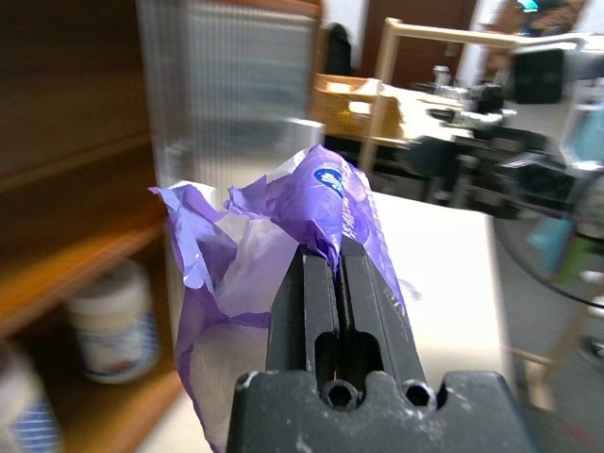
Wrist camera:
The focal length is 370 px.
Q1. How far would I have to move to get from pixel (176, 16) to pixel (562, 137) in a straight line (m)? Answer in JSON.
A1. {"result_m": 0.257}

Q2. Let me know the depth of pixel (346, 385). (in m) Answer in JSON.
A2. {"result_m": 0.060}

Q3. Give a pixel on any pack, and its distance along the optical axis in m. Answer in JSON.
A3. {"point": [321, 213], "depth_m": 0.097}

